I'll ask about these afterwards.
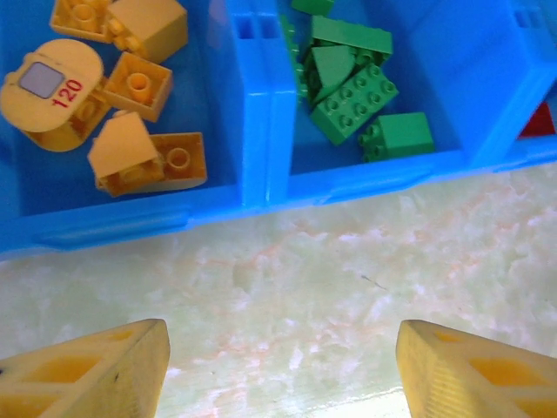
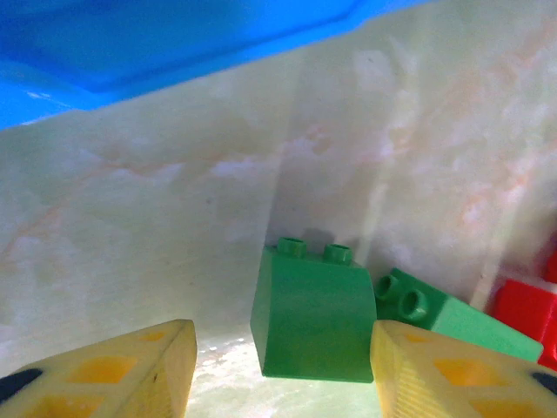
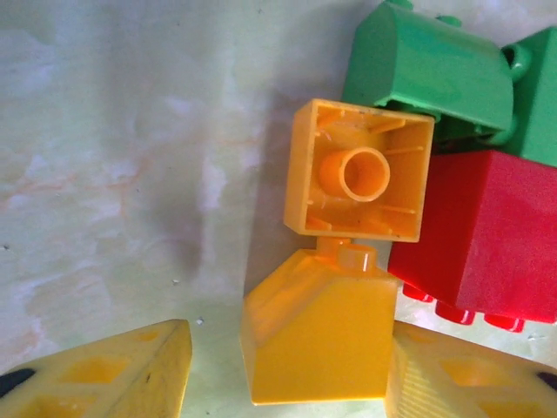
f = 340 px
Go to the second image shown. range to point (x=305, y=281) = 0.098 m
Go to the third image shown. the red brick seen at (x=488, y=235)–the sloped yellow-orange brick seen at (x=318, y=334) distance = 0.046 m
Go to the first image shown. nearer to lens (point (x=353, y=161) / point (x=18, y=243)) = point (x=18, y=243)
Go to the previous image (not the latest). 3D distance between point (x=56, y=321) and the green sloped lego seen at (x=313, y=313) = 0.081 m
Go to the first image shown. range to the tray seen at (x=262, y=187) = 0.177 m
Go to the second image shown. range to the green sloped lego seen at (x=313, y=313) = 0.095 m
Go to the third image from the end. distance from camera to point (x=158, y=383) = 0.089 m
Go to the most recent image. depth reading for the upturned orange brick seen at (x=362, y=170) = 0.092 m
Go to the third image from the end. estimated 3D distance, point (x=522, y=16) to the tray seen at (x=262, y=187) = 0.169 m
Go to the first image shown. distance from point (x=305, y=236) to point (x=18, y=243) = 0.167 m
